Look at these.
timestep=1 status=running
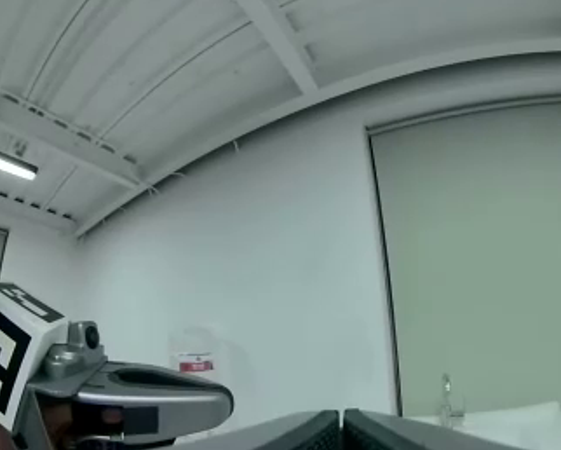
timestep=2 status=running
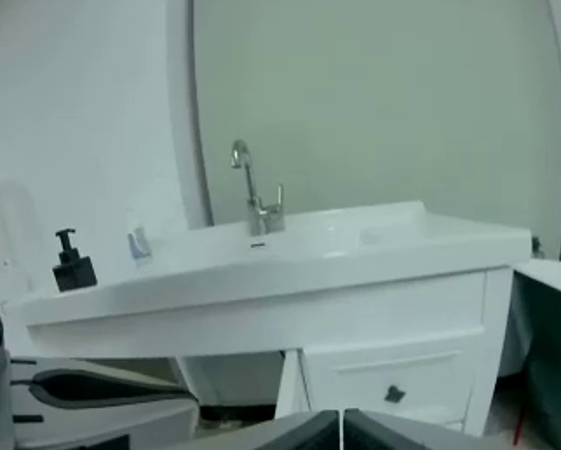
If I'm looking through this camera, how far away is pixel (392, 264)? Around 0.33 m
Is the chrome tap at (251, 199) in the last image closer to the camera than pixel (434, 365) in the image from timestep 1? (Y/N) Y
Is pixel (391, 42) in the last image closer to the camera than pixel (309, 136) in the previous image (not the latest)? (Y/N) Y
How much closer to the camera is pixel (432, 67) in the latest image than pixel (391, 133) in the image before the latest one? 0.78 m
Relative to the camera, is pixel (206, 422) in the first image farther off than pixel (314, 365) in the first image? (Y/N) N
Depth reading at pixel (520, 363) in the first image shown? Around 0.79 m
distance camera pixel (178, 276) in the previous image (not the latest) Around 2.00 m
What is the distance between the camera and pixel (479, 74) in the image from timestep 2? Around 0.81 m
